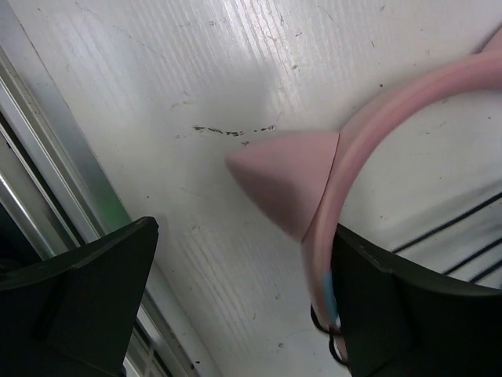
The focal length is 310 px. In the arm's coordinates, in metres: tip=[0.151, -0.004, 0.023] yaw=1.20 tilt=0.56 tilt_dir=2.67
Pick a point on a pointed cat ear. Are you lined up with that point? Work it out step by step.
Pointed cat ear: at (281, 172)
Where the gripper would land: (237, 210)
Error right in the picture ≈ 0.020 m
Error up in the picture ≈ 0.026 m
Picture right, in the arm's axes = (cos(yaw), sin(yaw)) = (cos(1.20), sin(1.20)) = (0.362, 0.932)
Picture up, in the arm's axes = (-sin(yaw), cos(yaw)) = (-0.932, 0.362)
Move = error right × picture right + error up × picture up = 0.020 × (0.362, 0.932) + 0.026 × (-0.932, 0.362) = (-0.017, 0.028) m
Target = tip + move = (0.151, -0.004) + (-0.017, 0.028) = (0.134, 0.024) m
Length of the move = √((-0.017)² + 0.028²) = 0.033 m
Lined up (within 0.02 m)? 0.033 ≥ 0.02, so no
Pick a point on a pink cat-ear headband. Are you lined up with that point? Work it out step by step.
Pink cat-ear headband: at (299, 177)
Where the gripper would land: (237, 210)
Error right in the picture ≈ 0.027 m
Error up in the picture ≈ 0.024 m
Picture right, in the arm's axes = (cos(yaw), sin(yaw)) = (cos(1.20), sin(1.20)) = (0.362, 0.932)
Picture up, in the arm's axes = (-sin(yaw), cos(yaw)) = (-0.932, 0.362)
Move = error right × picture right + error up × picture up = 0.027 × (0.362, 0.932) + 0.024 × (-0.932, 0.362) = (-0.013, 0.034) m
Target = tip + move = (0.151, -0.004) + (-0.013, 0.034) = (0.138, 0.030) m
Length of the move = √((-0.013)² + 0.034²) = 0.036 m
Lined up (within 0.02 m)? 0.036 ≥ 0.02, so no
